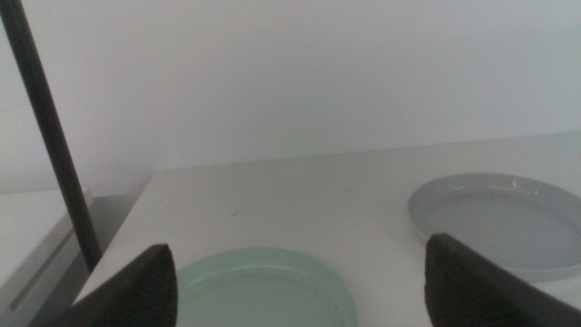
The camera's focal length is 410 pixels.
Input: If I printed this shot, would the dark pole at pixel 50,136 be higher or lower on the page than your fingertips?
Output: Higher
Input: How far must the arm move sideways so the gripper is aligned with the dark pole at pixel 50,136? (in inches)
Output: 9.2 in to the left
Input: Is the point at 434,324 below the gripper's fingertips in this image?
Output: Yes
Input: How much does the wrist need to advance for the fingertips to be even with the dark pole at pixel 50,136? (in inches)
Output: About 11.0 in
